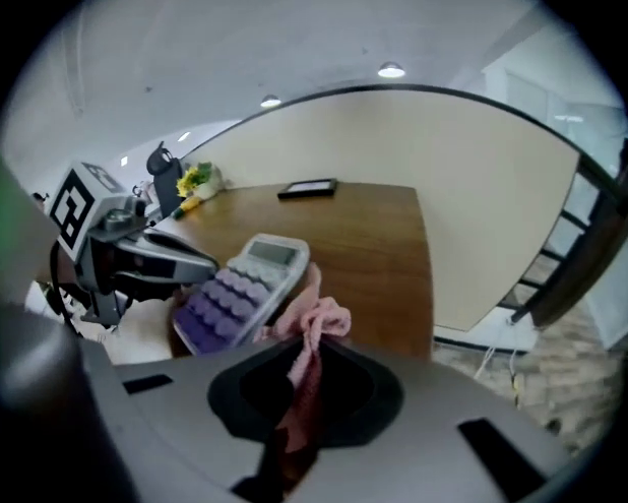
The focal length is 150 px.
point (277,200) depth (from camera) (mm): 413
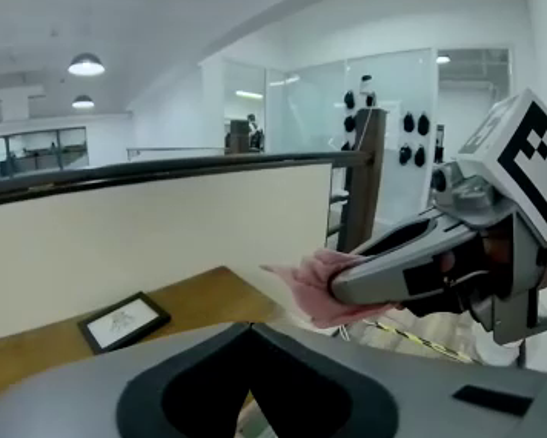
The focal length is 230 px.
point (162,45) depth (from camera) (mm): 2709
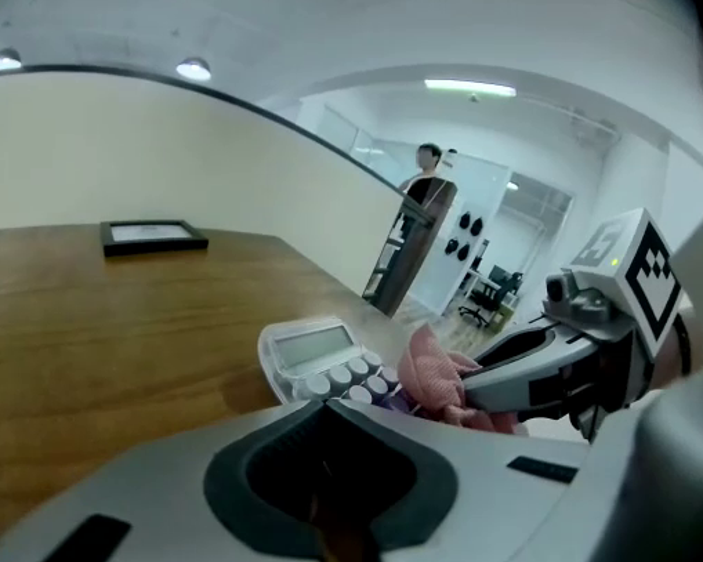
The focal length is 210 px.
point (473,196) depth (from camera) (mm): 2819
